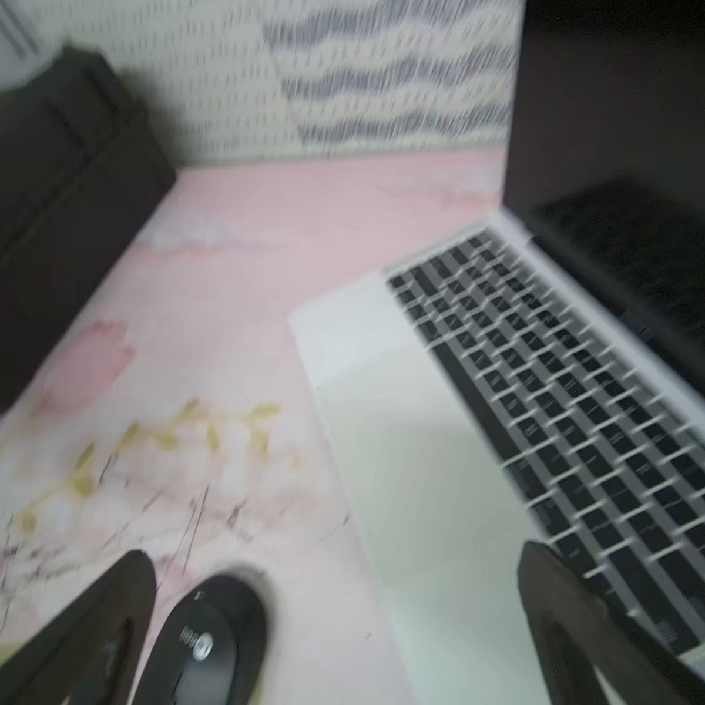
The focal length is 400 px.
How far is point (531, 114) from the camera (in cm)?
28.0
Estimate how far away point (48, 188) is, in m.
0.429
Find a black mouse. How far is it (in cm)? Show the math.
Pixel: (206, 657)
Endpoints: (160, 631), (260, 667)
Apparent size = sqrt((260 - 160)^2 + (667 - 631)^2) = 106 px
Real size: about 6.1 cm
Distance from the camera = focal length * real size / apparent size = 400 * 6.1 / 106 = 23.0 cm
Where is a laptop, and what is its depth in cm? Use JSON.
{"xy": [614, 378], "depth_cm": 24.9}
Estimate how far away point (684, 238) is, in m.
0.210
